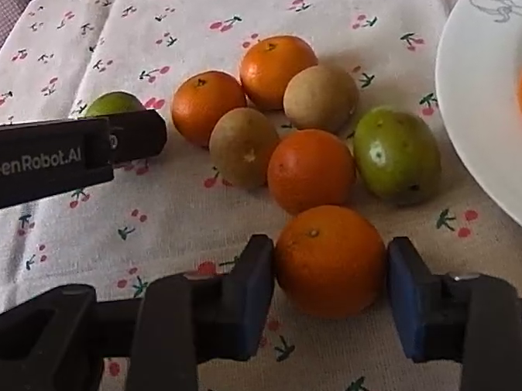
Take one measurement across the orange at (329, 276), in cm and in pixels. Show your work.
Actual size: about 2.8 cm
Edges: (329, 205), (329, 318)
Size in pixels = 318 - 205 = 113 px
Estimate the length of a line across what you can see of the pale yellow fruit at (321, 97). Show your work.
Actual size: about 2.7 cm
Edges: (285, 93), (358, 102)
Size in pixels = sqrt((358 - 285)^2 + (102 - 93)^2) = 74 px
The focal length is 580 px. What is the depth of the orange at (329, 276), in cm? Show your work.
Depth = focal length * actual size / size in pixels = 580 * 2.8 / 113 = 14.4 cm
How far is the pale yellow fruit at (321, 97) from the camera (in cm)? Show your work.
Depth = focal length * actual size / size in pixels = 580 * 2.7 / 74 = 21.2 cm
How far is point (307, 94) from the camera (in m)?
0.210
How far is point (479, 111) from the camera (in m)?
0.189
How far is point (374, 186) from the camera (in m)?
0.179
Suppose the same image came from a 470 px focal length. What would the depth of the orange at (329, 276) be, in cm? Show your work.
Depth = focal length * actual size / size in pixels = 470 * 2.8 / 113 = 11.6 cm
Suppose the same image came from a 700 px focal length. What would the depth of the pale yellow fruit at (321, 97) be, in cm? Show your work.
Depth = focal length * actual size / size in pixels = 700 * 2.7 / 74 = 25.5 cm
